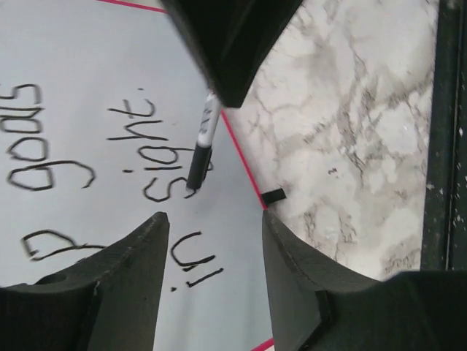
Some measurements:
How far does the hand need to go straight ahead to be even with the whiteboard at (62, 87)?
around 17.4 cm
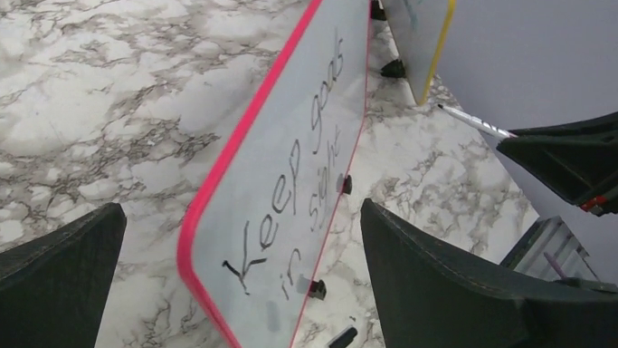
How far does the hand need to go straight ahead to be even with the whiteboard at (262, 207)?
around 6.1 cm
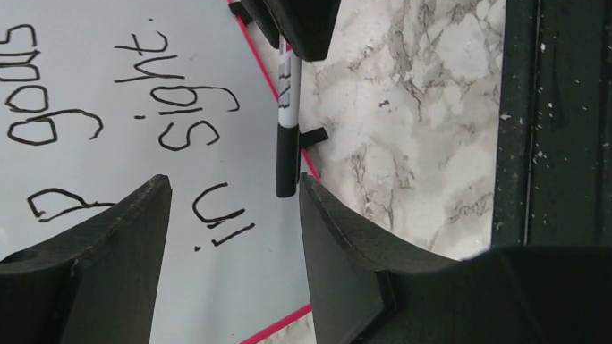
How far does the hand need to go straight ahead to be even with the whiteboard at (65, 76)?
around 14.5 cm
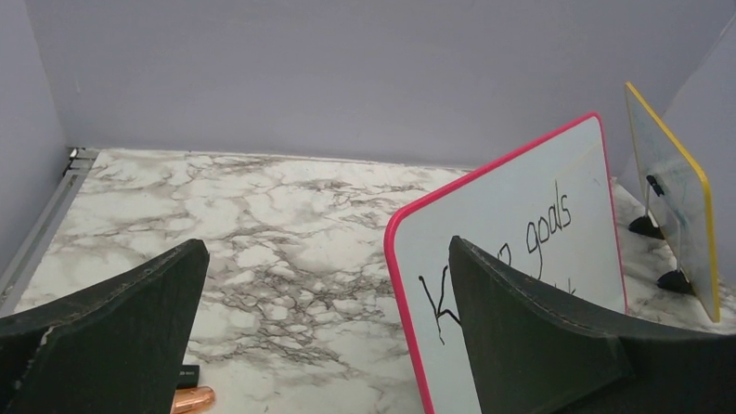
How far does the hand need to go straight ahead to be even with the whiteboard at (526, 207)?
around 15.9 cm
